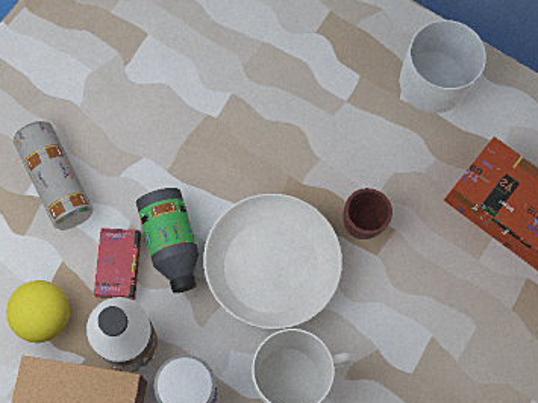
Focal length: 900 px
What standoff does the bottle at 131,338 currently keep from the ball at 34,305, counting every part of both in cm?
Approximately 4.0 centimetres.
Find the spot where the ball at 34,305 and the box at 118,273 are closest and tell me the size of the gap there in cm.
Approximately 3.2 centimetres.
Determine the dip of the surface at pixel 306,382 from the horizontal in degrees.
Approximately 1°.
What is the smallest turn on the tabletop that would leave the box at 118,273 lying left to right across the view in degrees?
Approximately 87°.
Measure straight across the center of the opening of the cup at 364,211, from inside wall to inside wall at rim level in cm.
Approximately 4.9 centimetres.
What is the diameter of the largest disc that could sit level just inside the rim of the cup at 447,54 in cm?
Approximately 9.1 centimetres.
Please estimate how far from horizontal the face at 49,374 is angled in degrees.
Approximately 0°.
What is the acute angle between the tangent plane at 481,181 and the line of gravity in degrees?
Approximately 90°.
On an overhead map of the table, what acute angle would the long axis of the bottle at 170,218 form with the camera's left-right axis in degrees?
Approximately 73°.
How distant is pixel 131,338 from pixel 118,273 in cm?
Approximately 15.6 centimetres.
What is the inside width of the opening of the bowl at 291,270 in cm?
Approximately 16.2 centimetres.
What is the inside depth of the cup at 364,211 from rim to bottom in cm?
Approximately 4.5 centimetres.
